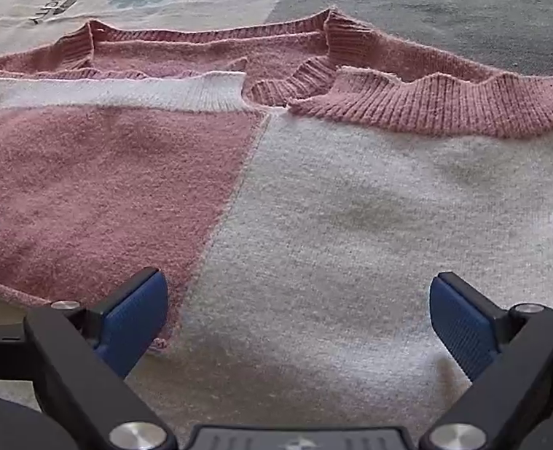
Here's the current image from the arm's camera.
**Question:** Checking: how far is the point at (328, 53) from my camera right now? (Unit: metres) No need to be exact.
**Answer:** 0.30

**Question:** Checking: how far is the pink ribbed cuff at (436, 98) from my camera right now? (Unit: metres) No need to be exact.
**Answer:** 0.25

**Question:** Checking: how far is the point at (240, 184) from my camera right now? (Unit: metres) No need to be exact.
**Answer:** 0.24

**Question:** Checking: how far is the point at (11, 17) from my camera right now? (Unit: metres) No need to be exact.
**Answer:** 0.44

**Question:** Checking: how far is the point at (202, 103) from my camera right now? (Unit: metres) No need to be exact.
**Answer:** 0.28

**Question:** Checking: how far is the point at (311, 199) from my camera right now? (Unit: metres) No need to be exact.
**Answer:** 0.23

